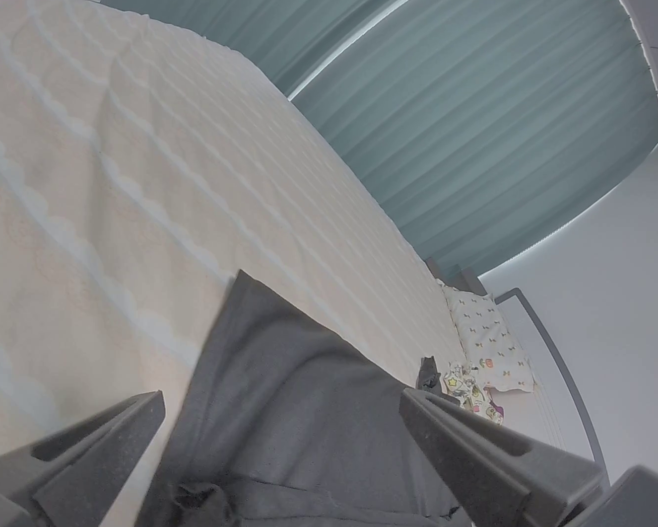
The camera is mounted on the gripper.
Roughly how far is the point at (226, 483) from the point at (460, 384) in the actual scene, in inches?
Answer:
approximately 25.9 inches
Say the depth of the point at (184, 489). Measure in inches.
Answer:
approximately 3.5 inches
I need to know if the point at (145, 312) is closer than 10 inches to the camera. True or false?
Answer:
true
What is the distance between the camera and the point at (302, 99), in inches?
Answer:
approximately 51.9 inches
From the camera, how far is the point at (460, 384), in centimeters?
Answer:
approximately 59.9 centimeters
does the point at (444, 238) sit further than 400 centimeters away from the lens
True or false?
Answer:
false
